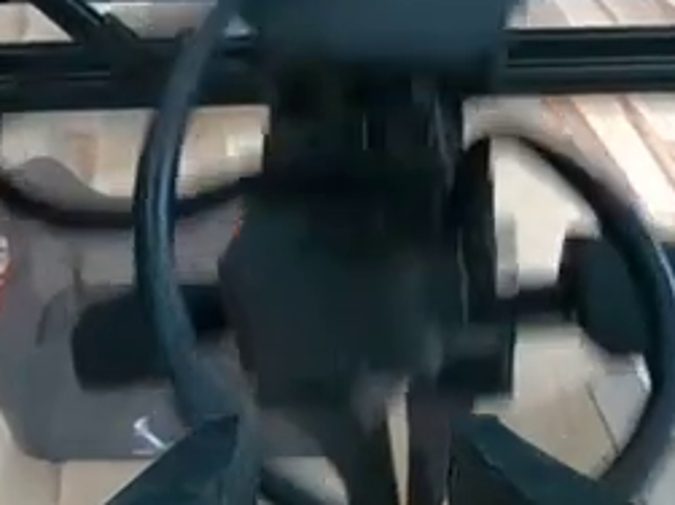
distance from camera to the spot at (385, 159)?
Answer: Around 0.229 m.
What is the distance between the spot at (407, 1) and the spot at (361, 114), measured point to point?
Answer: Around 0.065 m.
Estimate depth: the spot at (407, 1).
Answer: Around 0.167 m.
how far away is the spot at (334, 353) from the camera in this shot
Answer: Around 0.199 m.
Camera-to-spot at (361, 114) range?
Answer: Around 0.231 m.
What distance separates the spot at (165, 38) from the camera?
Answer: Around 0.669 m.
